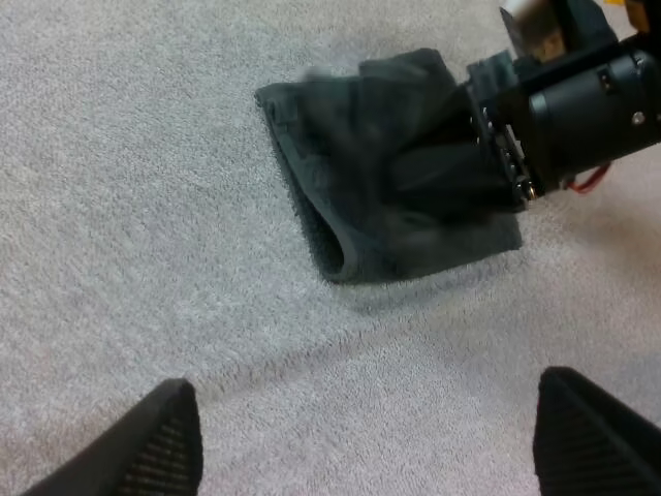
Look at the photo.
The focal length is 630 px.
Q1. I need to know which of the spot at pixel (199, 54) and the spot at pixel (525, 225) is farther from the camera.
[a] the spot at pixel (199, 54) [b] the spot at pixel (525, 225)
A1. b

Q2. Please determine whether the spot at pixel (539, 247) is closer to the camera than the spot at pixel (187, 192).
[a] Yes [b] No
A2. b

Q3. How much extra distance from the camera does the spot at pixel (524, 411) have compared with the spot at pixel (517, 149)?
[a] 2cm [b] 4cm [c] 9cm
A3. c

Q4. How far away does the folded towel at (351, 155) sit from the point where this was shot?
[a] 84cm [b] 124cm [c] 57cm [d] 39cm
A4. d

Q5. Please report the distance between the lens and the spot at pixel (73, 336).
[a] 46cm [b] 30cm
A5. b

